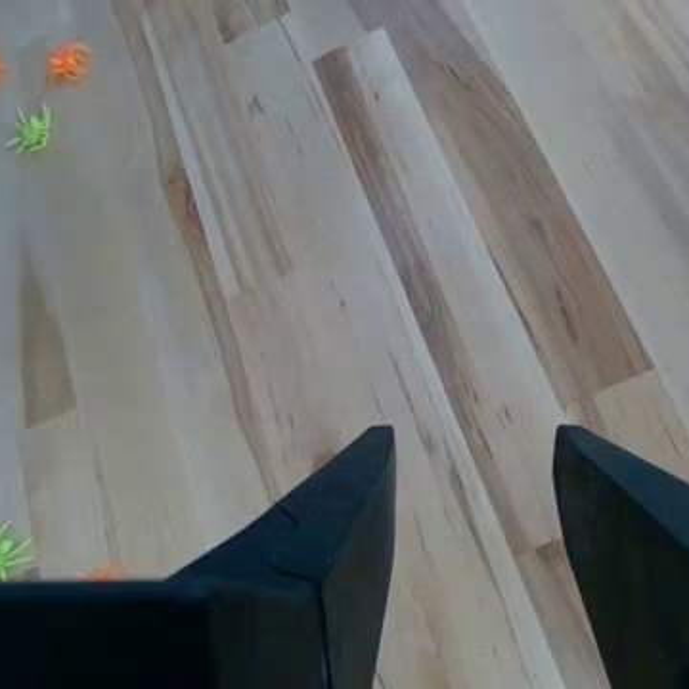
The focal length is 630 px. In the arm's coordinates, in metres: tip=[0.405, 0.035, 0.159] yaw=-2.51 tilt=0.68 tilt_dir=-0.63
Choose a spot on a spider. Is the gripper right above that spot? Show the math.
Spider: pixel (2, 555)
Where the gripper would land: (544, 497)
Error right in the picture: about -0.270 m
Error up in the picture: about -0.028 m
Picture right, in the arm's axes = (cos(yaw), sin(yaw)) = (cos(-2.51), sin(-2.51)) = (-0.807, -0.590)
Picture up, in the arm's axes = (-sin(yaw), cos(yaw)) = (0.590, -0.807)
Move = error right * picture right + error up * picture up = -0.270 * (-0.807, -0.590) + (-0.028) * (0.590, -0.807) = (0.201, 0.182) m
Target = tip + move = (0.405, 0.035) + (0.201, 0.182) = (0.606, 0.217) m
Distance to move = sqrt(0.201^2 + 0.182^2) = 0.271 m
Lined up (within 0.02 m)? 0.271 >= 0.02, so no
